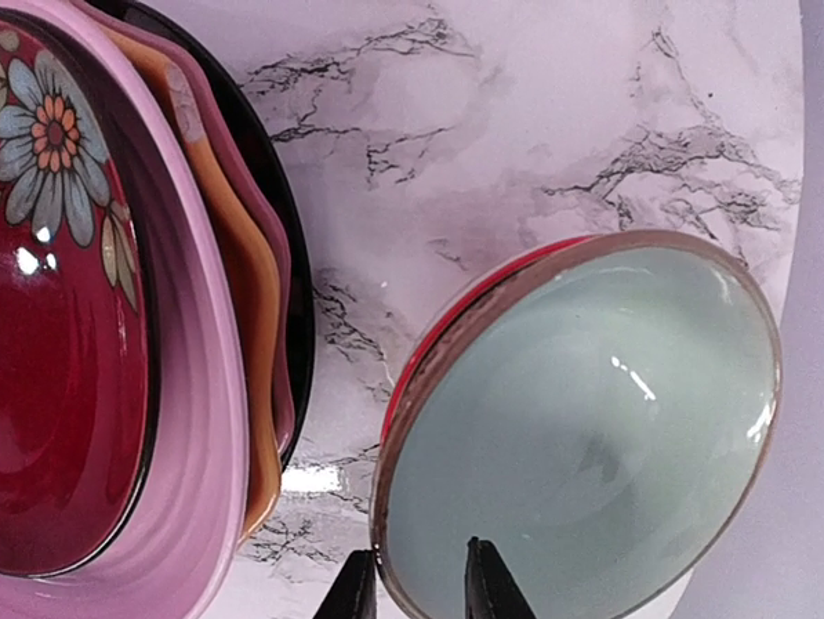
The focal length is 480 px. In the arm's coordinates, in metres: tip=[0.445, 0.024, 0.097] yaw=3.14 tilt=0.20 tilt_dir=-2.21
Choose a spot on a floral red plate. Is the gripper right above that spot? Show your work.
Floral red plate: pixel (64, 325)
Spot straight below the gripper: (388, 399)
Offset right in the picture ≈ -0.081 m
Offset up in the picture ≈ 0.051 m
Picture right, in the arm's axes = (cos(yaw), sin(yaw)) = (cos(3.14), sin(3.14)) = (-1.000, 0.002)
Picture up, in the arm's axes = (-sin(yaw), cos(yaw)) = (-0.002, -1.000)
Move = offset right * picture right + offset up * picture up = -0.081 * (-1.000, 0.002) + 0.051 * (-0.002, -1.000) = (0.081, -0.051) m
Target = tip + move = (0.445, 0.024) + (0.081, -0.051) = (0.526, -0.027) m
Length of the move = sqrt(0.081^2 + (-0.051)^2) = 0.096 m
Lined up (within 0.02 m)? 0.096 >= 0.02, so no
